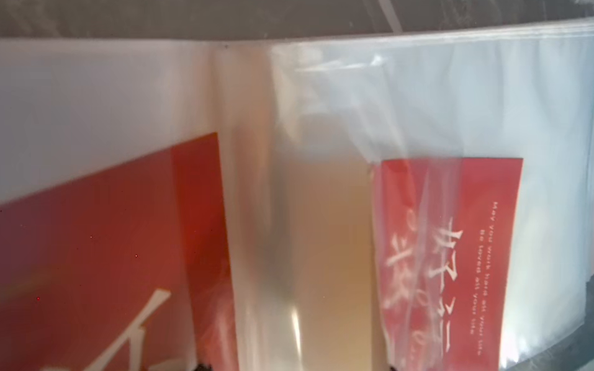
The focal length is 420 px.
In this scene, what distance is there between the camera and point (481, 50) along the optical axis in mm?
170

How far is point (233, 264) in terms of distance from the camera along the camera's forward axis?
12.7 cm

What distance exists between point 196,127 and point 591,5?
221mm

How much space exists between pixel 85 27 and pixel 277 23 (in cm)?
5.2

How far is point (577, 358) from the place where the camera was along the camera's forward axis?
0.282m

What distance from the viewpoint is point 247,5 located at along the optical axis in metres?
0.116

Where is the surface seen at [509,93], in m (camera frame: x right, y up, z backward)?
(0.094, 0.039, -0.183)

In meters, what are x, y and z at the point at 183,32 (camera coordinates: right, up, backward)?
(-0.030, 0.038, -0.109)

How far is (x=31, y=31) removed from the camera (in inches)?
3.61

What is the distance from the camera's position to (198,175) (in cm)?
11.7

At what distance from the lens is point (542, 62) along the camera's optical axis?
0.194 meters

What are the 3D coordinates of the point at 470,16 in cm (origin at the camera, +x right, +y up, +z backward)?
(7.1, 6.5, -16.6)

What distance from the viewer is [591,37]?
216mm

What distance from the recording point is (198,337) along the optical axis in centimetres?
12.4
